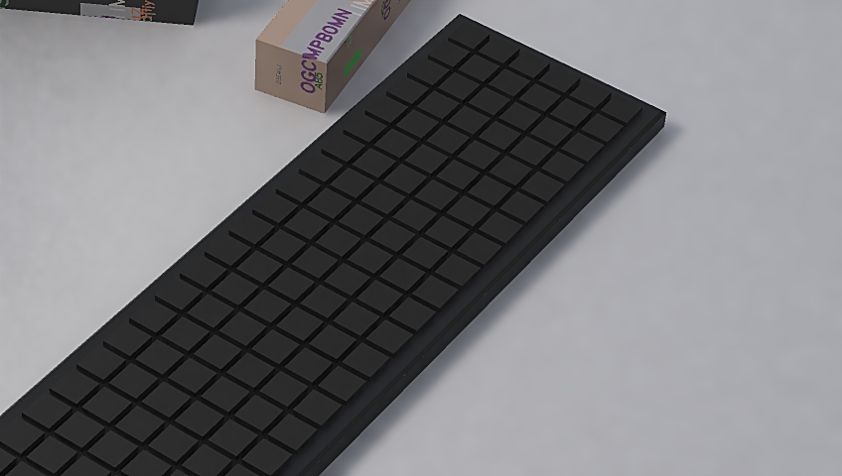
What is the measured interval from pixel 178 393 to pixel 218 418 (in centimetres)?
2.4

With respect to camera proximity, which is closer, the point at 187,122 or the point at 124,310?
the point at 124,310

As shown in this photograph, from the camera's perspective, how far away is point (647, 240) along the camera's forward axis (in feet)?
4.314

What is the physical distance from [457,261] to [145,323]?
6.10 inches

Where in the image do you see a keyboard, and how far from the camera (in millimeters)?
(338,272), 1260 millimeters

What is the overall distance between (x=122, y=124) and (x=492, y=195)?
19.8 cm

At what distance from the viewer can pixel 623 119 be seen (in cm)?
135.5

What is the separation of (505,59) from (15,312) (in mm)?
302

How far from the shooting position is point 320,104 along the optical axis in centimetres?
136.5

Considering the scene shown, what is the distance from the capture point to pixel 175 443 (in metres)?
1.174

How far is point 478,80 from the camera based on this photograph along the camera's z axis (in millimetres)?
1372

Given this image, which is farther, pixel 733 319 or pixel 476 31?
pixel 476 31

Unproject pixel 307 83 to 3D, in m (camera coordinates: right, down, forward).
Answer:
(-0.059, -0.080, 1.360)

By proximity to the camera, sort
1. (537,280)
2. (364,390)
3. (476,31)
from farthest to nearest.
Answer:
1. (476,31)
2. (537,280)
3. (364,390)

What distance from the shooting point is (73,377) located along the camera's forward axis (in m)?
1.200

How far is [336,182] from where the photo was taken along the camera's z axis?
4.285 ft

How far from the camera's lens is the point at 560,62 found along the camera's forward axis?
139.0 cm

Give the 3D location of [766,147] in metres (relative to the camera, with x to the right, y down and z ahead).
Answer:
(0.180, -0.047, 1.372)
